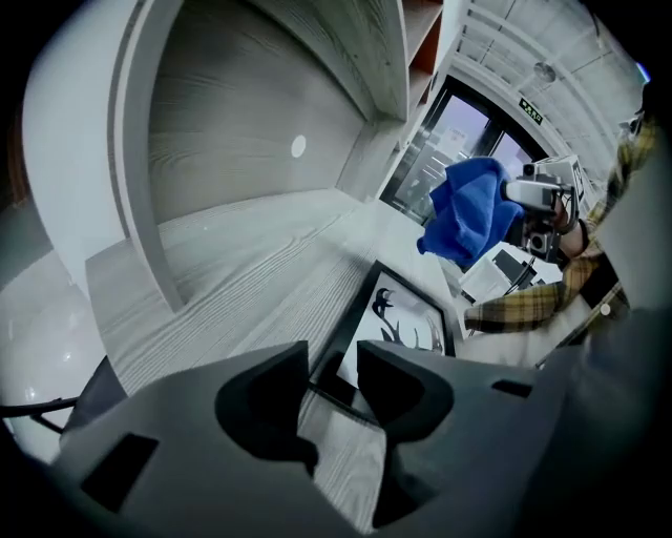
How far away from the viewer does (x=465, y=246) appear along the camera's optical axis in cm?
12.4

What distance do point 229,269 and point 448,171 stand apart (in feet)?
0.89

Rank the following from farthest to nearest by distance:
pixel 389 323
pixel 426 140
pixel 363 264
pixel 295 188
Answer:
1. pixel 426 140
2. pixel 295 188
3. pixel 363 264
4. pixel 389 323

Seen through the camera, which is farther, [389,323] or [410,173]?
[410,173]

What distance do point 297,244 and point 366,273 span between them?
10.9cm

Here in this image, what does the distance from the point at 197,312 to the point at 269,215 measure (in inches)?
7.51

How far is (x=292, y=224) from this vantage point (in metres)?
0.25

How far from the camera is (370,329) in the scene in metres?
0.15

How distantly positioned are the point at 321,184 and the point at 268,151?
0.886 ft

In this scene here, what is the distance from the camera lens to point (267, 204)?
0.901 ft

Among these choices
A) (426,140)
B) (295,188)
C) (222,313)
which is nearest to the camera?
(222,313)

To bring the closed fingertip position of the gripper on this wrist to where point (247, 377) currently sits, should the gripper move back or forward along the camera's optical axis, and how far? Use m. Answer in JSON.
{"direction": "back", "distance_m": 0.059}

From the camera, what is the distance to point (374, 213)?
1.713 feet

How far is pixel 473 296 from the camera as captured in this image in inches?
88.34

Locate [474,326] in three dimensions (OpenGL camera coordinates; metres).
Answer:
(0.193, -0.082, -0.171)

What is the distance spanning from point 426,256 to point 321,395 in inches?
16.92

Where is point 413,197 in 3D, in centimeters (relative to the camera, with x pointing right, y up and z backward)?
(120.3, 108.5, -217.7)

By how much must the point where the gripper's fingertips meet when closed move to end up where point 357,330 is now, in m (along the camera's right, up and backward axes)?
(0.013, -0.006, -0.032)

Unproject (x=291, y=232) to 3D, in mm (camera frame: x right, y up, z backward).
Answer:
(-66, 53, -233)

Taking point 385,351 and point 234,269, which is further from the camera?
point 234,269

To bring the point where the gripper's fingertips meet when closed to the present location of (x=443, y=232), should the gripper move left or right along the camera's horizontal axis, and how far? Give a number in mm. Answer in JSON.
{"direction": "right", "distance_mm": 100}

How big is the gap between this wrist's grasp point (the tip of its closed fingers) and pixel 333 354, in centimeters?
1.9

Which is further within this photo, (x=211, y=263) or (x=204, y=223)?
(x=204, y=223)

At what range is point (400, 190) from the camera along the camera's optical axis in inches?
86.41

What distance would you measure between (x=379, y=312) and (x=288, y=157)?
0.34 meters

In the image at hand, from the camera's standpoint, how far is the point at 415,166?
6.344 ft

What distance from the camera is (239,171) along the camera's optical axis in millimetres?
210
